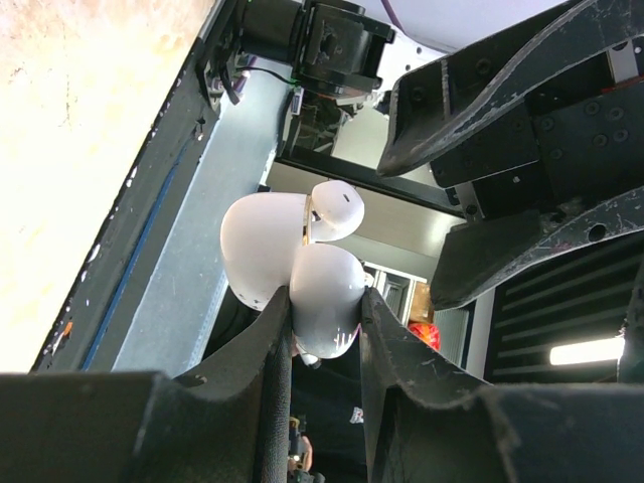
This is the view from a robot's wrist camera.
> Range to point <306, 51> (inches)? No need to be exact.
Around 17 inches
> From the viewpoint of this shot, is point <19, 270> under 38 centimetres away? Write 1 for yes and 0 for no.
1
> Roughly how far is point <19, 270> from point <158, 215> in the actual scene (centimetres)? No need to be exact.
Around 17 centimetres
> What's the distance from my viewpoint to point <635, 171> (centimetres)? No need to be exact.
Around 18 centimetres
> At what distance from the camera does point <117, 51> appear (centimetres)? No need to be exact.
Around 27 centimetres
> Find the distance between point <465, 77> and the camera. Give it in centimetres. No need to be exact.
Around 19 centimetres
